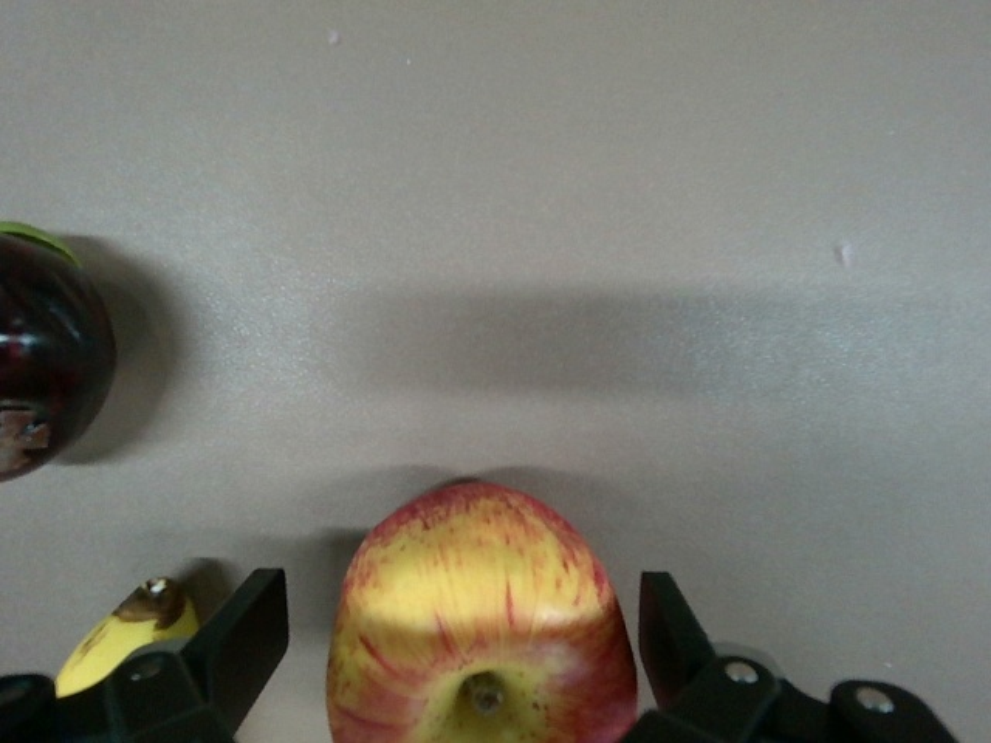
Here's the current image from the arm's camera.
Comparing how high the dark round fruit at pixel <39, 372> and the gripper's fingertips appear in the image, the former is higher.
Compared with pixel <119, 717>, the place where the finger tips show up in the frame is higher.
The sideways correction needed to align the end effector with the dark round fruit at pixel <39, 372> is 4 inches to the left.
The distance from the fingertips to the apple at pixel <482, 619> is 2 inches.
